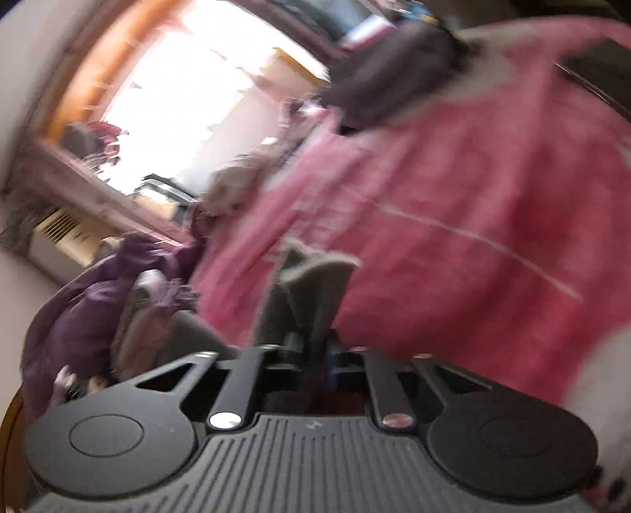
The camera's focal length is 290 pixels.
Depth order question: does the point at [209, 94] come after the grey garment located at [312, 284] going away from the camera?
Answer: Yes.
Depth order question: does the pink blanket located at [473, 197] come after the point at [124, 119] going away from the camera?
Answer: No.
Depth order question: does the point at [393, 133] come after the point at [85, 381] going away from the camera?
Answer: No.
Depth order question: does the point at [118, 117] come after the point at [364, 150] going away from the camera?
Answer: Yes.
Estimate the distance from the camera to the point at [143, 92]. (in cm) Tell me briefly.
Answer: That's 248.3 cm.
